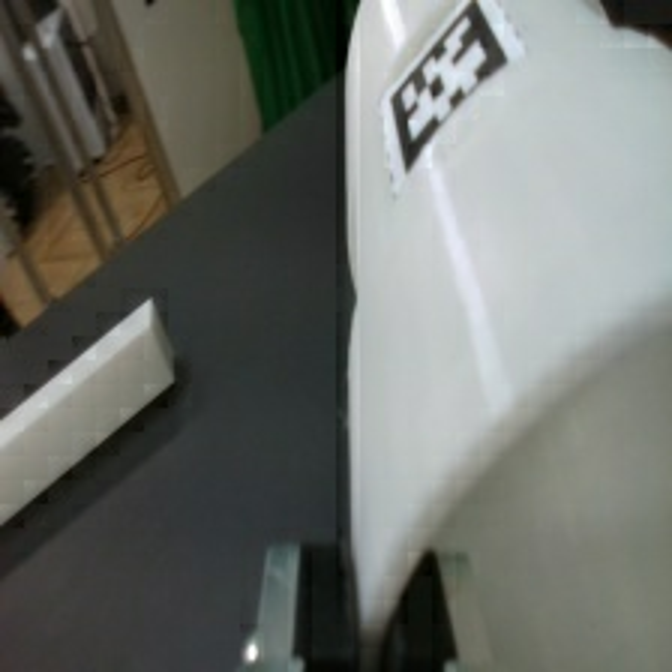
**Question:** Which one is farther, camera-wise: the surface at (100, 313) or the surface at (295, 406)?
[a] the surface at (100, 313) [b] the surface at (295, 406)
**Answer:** a

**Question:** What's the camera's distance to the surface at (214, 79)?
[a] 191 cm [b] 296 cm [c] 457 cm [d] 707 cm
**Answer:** a

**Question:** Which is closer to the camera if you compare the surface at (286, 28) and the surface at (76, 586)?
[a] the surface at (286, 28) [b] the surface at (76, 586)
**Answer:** b

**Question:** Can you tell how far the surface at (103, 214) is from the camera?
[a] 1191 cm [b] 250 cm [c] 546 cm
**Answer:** b

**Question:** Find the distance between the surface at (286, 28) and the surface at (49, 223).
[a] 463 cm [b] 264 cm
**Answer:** b

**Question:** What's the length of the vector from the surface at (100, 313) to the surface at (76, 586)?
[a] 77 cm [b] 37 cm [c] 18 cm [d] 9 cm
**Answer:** c

